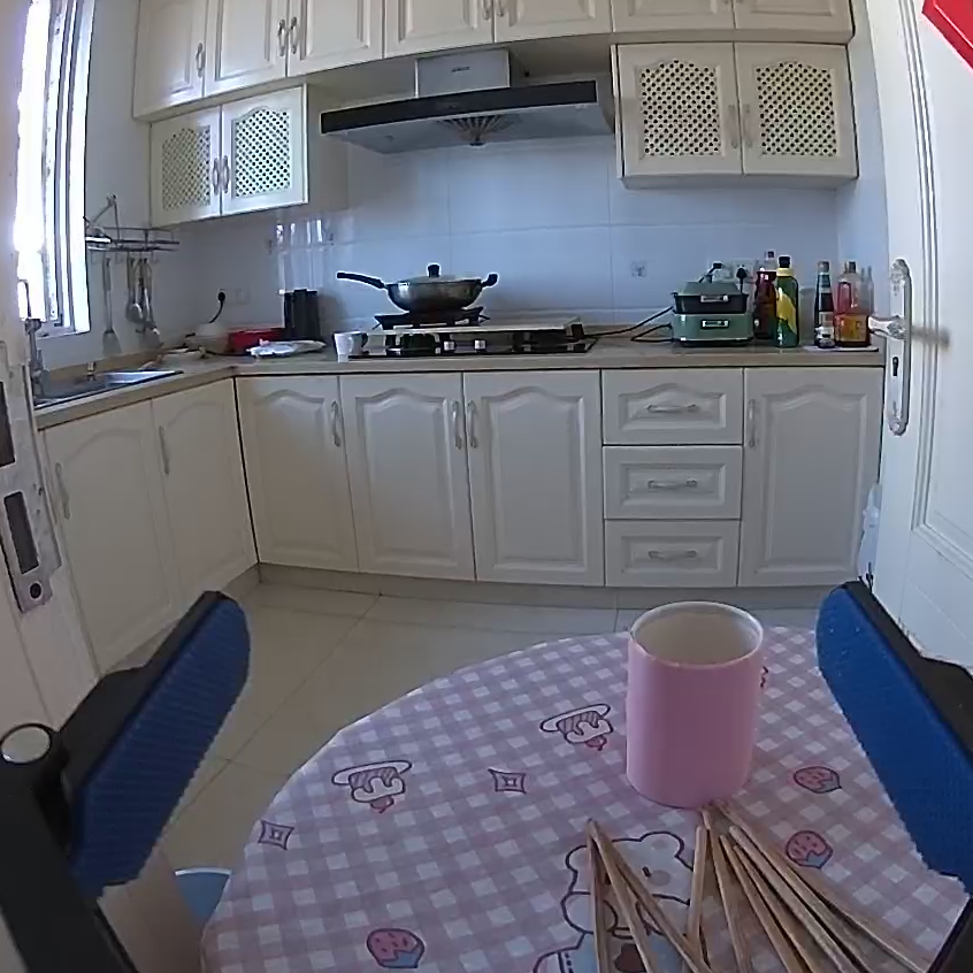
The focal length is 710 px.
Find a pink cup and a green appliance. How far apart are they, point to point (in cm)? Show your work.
Pink cup: at (698, 744), depth ≈ 36.2 cm
Green appliance: at (711, 307), depth ≈ 201.2 cm
Offset across the image ≈ 60.9 cm
Depth offset = 201.2 − 36.2 = 165.0 cm
Total distance = √(offset across the image² + depth offset²) = √(60.9² + 165.0²) = 175.9 cm
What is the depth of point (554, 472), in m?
2.048
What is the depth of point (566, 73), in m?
2.260
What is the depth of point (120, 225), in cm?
229.1
